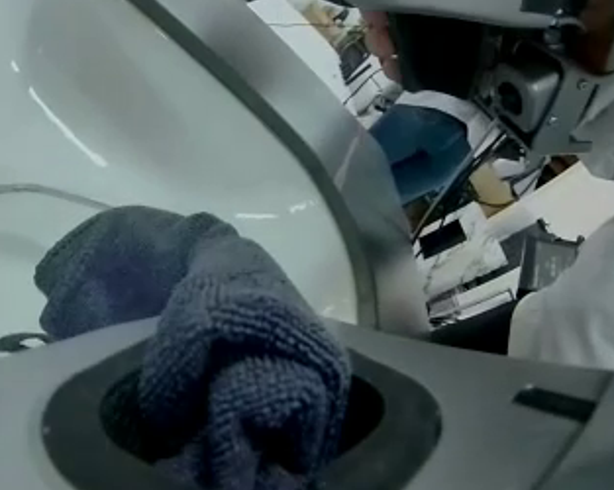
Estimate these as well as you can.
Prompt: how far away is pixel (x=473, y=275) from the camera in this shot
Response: Around 2.652 m

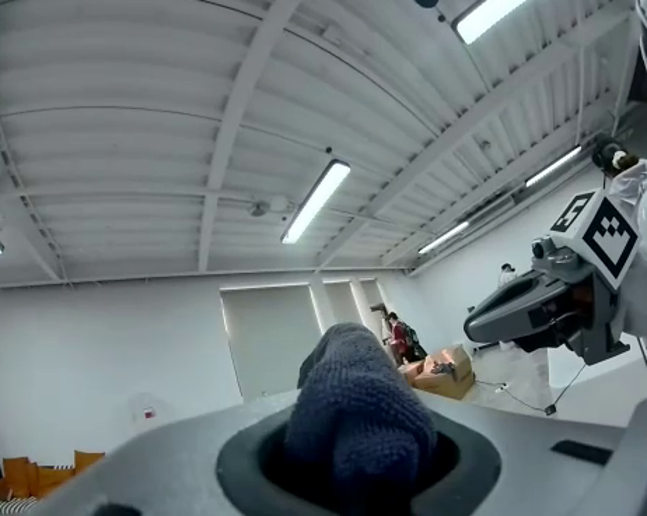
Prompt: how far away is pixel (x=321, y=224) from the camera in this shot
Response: Around 2.902 m

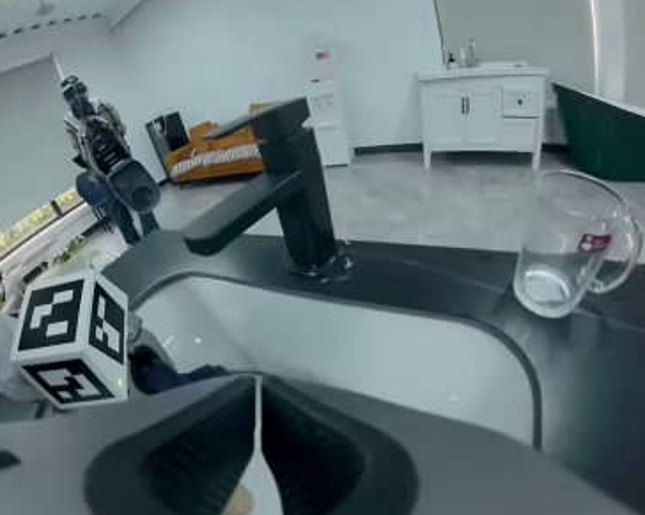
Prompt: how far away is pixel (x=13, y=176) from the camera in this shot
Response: Around 1.816 m

